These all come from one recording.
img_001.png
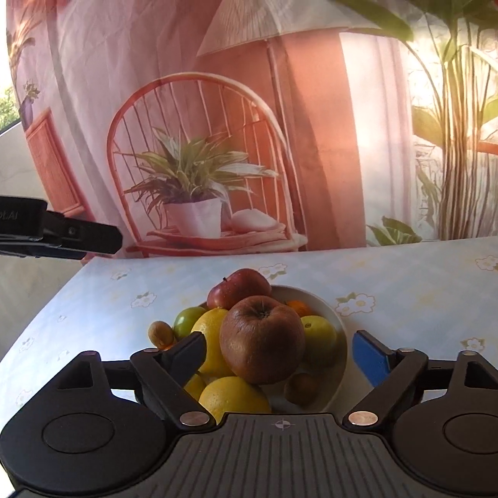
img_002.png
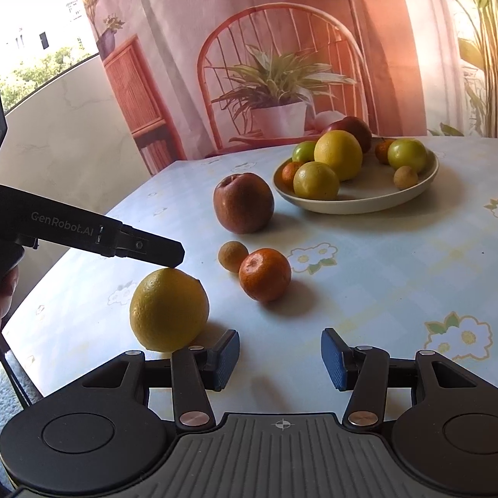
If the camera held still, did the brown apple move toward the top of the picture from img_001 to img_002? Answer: Yes.
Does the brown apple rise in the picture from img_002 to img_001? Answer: No.
